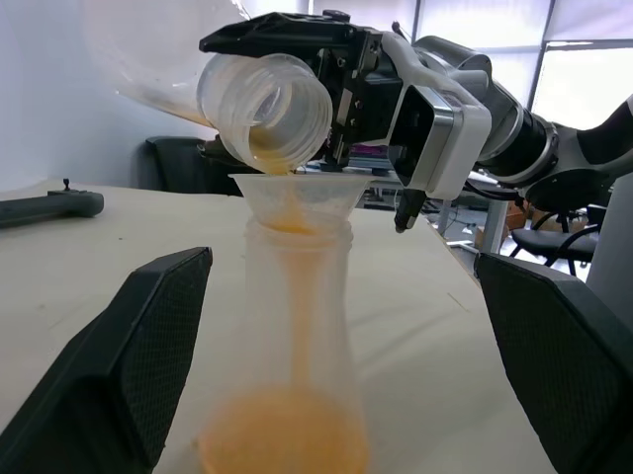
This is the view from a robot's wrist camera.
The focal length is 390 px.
Query: What is the depth value of the funnel near column 296, row 199?
Result: ~137 mm
Query: What is the depth value of the surface at column 272, row 120?
Result: ~157 mm
Query: What is the depth value of the surface at column 536, row 323?
Result: ~74 mm
Query: What is the depth value of the surface at column 473, row 107?
Result: ~154 mm
Query: What is the depth value of the surface at column 534, row 162?
Result: ~300 mm
Query: What is the depth value of the surface at column 447, row 287?
Result: ~445 mm
Query: Please tell me whether the surface at column 143, row 348 or the surface at column 372, row 354 is farther from the camera.
Result: the surface at column 372, row 354
